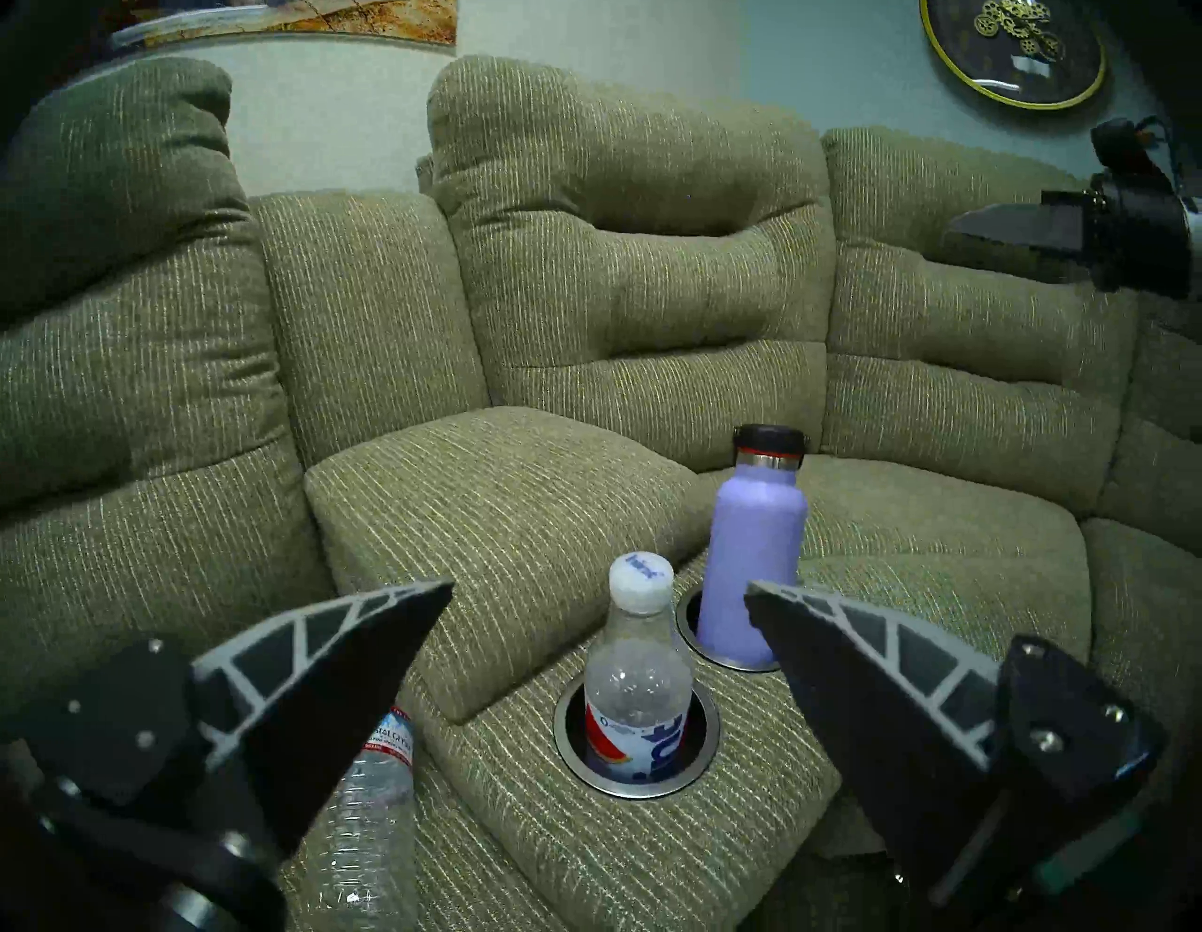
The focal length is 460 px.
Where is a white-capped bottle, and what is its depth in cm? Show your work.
Pixel: (636, 671)
Edge pixels: (586, 667), (692, 667)
Apparent size = 692 - 586 = 106 px
True size ~ 6.2 cm
Depth = focal length * true size / apparent size = 460 * 6.2 / 106 = 26.9 cm
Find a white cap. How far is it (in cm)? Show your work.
Pixel: (640, 577)
Edge pixels: (609, 579), (672, 586)
Apparent size = sqrt((672 - 609)**2 + (586 - 579)**2) = 63 px
True size ~ 3.4 cm
Depth = focal length * true size / apparent size = 460 * 3.4 / 63 = 24.8 cm
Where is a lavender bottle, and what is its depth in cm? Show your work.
Pixel: (761, 509)
Edge pixels: (710, 536), (799, 552)
Apparent size = sqrt((799 - 710)**2 + (552 - 536)**2) = 90 px
True size ~ 6.9 cm
Depth = focal length * true size / apparent size = 460 * 6.9 / 90 = 35.3 cm
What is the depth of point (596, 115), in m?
0.617
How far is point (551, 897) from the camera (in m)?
0.216
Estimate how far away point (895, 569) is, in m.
0.506
